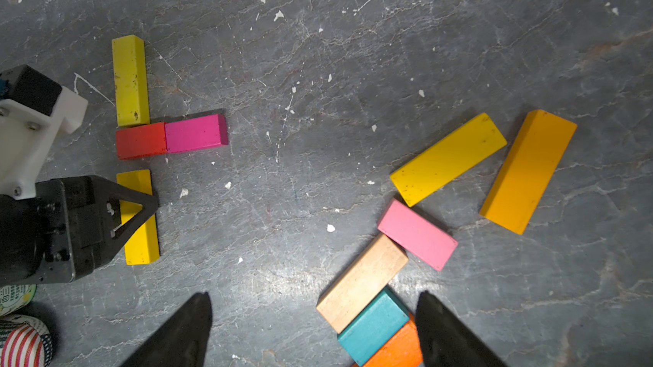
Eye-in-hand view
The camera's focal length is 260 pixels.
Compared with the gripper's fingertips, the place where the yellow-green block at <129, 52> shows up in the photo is higher.
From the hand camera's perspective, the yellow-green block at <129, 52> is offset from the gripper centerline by 5.8 cm up.
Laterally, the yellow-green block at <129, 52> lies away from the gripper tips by 20.3 cm to the left.
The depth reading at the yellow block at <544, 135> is 20.5 cm.
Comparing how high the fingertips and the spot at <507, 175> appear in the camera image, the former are lower.
